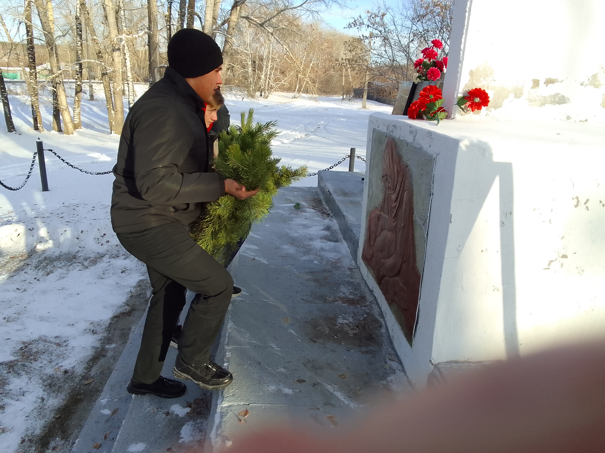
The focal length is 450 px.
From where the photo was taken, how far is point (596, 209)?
209 centimetres

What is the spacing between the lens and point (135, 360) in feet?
11.2

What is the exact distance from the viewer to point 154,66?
1756 centimetres

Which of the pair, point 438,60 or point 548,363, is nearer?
point 548,363

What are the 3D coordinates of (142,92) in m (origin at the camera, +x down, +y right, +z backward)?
(-10.08, -12.06, -33.53)

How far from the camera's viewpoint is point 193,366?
239 centimetres

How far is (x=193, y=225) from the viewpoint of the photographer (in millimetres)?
2461

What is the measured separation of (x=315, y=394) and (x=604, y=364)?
4.82 ft

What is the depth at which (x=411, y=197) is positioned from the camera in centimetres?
266

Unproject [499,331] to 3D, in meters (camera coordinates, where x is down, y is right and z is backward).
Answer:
(0.53, 0.99, -2.24)

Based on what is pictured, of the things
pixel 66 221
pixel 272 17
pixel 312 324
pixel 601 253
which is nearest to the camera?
pixel 601 253

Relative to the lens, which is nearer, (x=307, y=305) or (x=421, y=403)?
(x=421, y=403)

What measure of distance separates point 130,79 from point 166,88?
17604 millimetres

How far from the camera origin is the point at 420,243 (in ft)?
8.11

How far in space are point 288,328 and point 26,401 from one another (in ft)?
6.52

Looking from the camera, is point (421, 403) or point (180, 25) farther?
point (180, 25)

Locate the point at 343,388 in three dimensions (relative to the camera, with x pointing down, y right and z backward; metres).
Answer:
(0.89, 0.22, -2.45)

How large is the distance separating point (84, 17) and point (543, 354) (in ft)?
72.6

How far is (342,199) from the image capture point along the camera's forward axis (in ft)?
20.5

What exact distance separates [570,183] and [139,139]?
1.93 m

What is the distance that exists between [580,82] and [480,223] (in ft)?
5.23

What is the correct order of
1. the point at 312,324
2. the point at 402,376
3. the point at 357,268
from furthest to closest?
1. the point at 357,268
2. the point at 312,324
3. the point at 402,376

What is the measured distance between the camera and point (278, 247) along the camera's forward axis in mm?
4770
